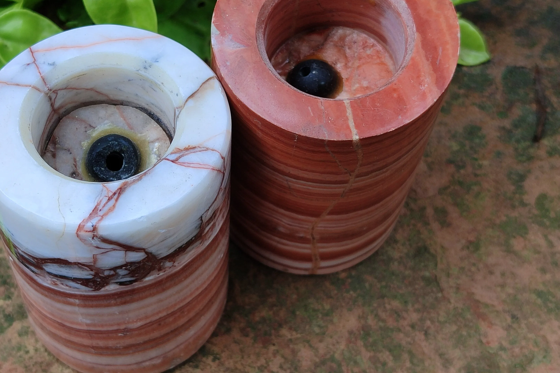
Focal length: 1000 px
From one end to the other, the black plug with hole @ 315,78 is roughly 0.015 metres.
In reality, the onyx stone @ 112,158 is 0.015 metres wide.
